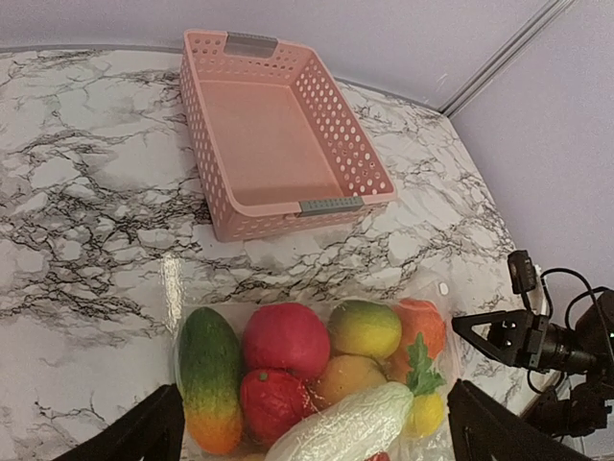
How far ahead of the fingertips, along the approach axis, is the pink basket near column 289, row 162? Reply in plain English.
To be level with the pink basket near column 289, row 162, the gripper must still advance 0.369 metres.
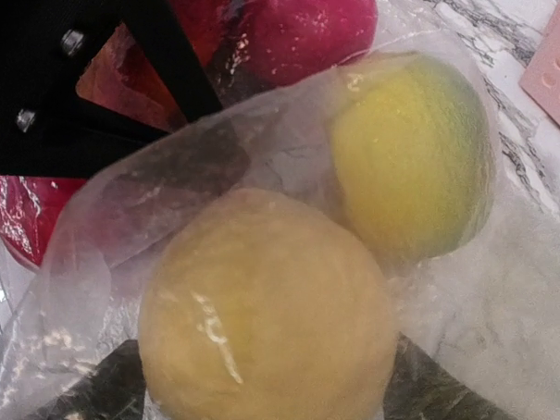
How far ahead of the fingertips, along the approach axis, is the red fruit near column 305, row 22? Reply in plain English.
To be level with the red fruit near column 305, row 22, the gripper must still advance 0.076 metres.
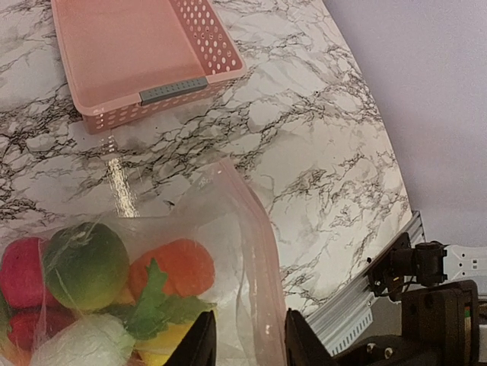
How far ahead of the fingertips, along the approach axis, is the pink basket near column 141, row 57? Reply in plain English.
To be level with the pink basket near column 141, row 57, the gripper must still advance 0.301 metres.
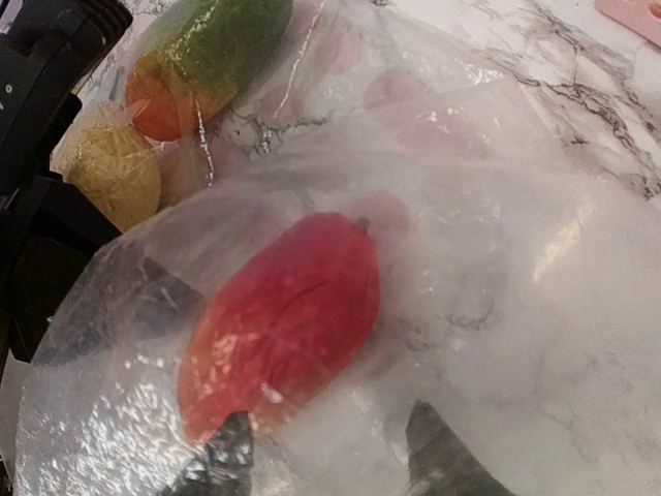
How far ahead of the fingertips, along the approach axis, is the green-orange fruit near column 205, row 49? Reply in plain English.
To be level with the green-orange fruit near column 205, row 49, the gripper must still advance 0.124 metres.
